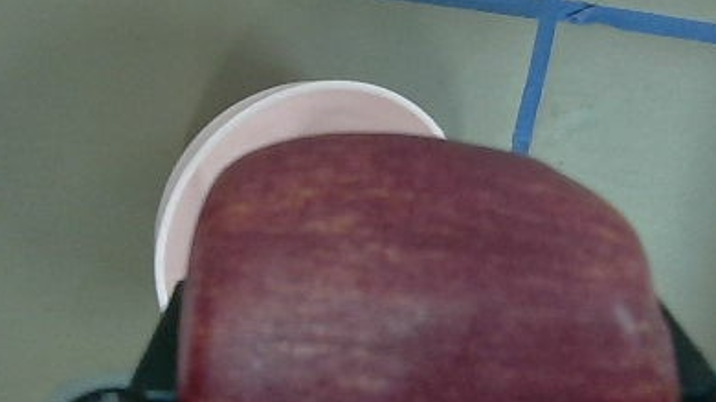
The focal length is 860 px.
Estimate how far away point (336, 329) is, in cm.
10.7
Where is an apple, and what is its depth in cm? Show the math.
Location: (426, 351)
Edge pixels: (180, 344), (671, 344)
Size in the image = 671 - 180 = 491 px
Actual size ≈ 6.6 cm
Distance from the camera = focal length * actual size / size in the image = 860 * 6.6 / 491 = 11.6 cm
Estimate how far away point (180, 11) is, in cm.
32.4
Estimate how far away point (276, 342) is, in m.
0.107
